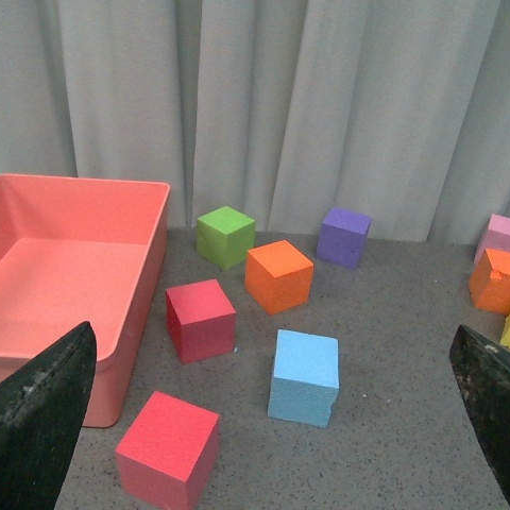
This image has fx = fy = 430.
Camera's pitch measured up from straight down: 58 degrees
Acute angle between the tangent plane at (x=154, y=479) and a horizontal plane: 90 degrees
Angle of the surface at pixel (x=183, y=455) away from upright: 88 degrees
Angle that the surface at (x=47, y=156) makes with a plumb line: 0 degrees
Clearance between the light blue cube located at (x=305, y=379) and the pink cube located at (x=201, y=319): 5.0cm
